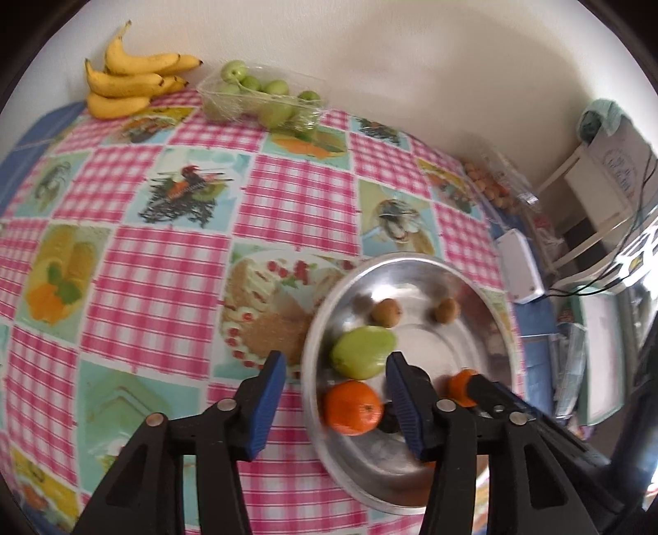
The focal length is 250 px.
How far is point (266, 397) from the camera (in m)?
0.081
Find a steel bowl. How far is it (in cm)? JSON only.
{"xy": [375, 467], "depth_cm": 16.7}
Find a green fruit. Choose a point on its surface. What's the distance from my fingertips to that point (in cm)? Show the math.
Where the fingertips would meet: pixel (332, 355), depth ~ 13.1 cm
Green fruit: pixel (360, 353), depth ~ 17.2 cm
Ahead = object depth - fingertip depth = 17.2 - 13.1 = 4.1 cm
Right of the fingertips ~ 1.9 cm
Down from the fingertips ~ 1.0 cm
Total distance = sqrt(ahead**2 + right**2 + down**2) = sqrt(4.1**2 + 1.9**2 + 1.0**2) = 4.6 cm
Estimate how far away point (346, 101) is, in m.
0.363
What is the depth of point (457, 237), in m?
0.322
